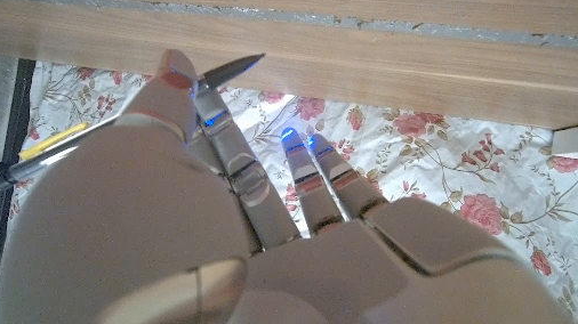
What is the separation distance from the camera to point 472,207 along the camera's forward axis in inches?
18.68

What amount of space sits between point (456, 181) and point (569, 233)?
0.218 meters

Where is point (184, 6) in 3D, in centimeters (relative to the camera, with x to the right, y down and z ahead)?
(-12.6, -17.1, 31.4)

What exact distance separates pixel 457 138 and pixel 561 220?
22.5 cm

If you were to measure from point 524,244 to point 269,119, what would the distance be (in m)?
0.524

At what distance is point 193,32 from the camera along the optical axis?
1.218 feet

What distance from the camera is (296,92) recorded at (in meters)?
0.550

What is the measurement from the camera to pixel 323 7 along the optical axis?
10.85 inches

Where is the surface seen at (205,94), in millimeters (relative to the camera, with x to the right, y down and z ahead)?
(-47, -34, 143)

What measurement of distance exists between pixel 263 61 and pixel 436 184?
0.378 meters

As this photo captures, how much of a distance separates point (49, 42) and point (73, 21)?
0.176 meters

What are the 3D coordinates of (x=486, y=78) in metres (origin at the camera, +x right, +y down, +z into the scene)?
(0.264, -0.103, 0.360)

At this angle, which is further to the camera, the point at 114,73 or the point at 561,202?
the point at 114,73

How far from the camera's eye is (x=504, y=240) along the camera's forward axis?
0.460 metres

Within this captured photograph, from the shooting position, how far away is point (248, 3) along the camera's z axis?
0.290 meters

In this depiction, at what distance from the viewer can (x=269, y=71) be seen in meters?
0.462

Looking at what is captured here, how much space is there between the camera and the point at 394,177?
503 mm

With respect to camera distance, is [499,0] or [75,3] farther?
[75,3]

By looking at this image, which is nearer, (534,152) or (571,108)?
(571,108)

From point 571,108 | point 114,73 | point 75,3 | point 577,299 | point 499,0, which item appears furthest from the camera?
point 114,73

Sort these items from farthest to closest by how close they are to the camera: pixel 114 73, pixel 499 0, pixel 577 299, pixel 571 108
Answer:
pixel 114 73
pixel 577 299
pixel 571 108
pixel 499 0

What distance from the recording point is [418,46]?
1.033ft

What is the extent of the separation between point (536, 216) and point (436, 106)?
25.8 centimetres
